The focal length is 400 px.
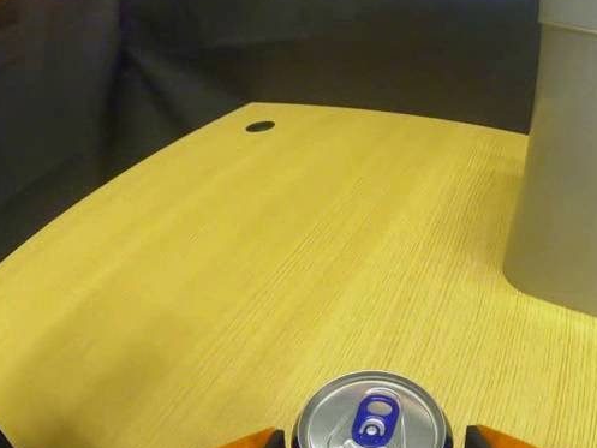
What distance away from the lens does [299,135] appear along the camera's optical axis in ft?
2.054

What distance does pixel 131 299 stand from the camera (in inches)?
13.40

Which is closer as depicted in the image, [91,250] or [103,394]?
[103,394]

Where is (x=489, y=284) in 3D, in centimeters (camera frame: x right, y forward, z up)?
(16.3, 29.4, -5.6)

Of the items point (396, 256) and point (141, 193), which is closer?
point (396, 256)

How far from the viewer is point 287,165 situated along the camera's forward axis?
0.535 m

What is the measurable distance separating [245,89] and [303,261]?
61.3 cm

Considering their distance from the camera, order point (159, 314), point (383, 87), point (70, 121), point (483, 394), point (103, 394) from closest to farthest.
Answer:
point (483, 394) → point (103, 394) → point (159, 314) → point (383, 87) → point (70, 121)

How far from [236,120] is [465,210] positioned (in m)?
0.521

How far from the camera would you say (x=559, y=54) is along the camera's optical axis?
17.3cm

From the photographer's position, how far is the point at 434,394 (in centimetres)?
21.5

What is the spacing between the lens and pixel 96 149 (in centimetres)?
90.6

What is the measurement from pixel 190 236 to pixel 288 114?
418 millimetres

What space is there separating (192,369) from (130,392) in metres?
0.058

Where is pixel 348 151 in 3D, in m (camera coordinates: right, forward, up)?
(0.070, 0.547, 0.121)

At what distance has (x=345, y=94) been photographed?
704 mm

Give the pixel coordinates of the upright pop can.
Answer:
(372, 442)

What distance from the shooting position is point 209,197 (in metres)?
0.483
